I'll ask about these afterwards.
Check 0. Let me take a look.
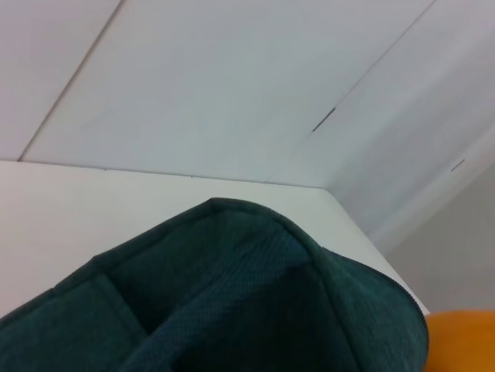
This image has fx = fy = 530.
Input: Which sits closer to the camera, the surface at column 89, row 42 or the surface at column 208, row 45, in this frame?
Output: The surface at column 89, row 42.
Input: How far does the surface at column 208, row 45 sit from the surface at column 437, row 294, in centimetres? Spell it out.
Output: One hundred forty-five centimetres.
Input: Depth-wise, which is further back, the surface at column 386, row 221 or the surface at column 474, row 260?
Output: The surface at column 474, row 260.
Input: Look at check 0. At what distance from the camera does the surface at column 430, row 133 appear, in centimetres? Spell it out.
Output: One hundred two centimetres.
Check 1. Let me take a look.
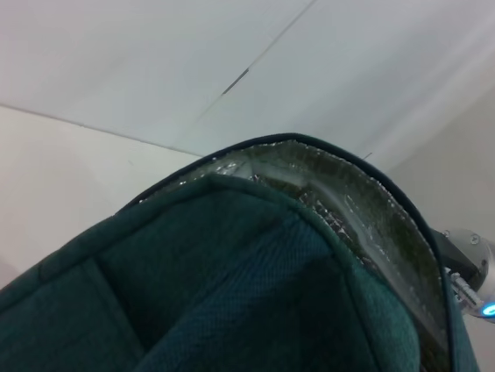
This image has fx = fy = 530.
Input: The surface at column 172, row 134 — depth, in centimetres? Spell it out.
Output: Sixty-seven centimetres.
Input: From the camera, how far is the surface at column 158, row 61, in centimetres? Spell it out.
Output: Fifty-four centimetres.
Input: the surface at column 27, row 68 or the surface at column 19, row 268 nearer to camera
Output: The surface at column 19, row 268.
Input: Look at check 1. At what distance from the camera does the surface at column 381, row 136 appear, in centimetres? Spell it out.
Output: One hundred twenty-seven centimetres.
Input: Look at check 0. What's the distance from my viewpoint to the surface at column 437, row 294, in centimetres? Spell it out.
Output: One hundred sixty-nine centimetres.
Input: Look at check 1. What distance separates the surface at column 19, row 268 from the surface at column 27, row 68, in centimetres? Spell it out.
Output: Eighteen centimetres.
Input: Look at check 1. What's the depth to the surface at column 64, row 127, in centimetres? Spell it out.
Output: Fifty-two centimetres.
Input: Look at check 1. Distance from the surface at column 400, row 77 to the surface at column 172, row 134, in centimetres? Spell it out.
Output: Fifty-two centimetres.
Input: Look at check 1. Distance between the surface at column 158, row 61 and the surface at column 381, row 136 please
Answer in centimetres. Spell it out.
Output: Eighty-three centimetres.
